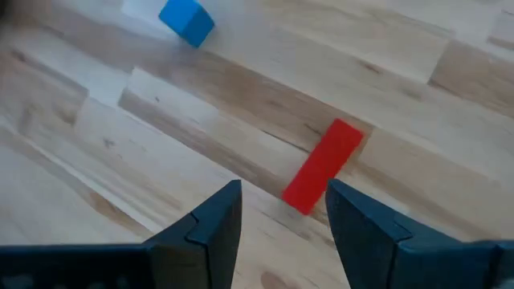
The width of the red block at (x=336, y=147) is 2.4 centimeters.
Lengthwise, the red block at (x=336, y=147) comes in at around 7.5 centimeters.
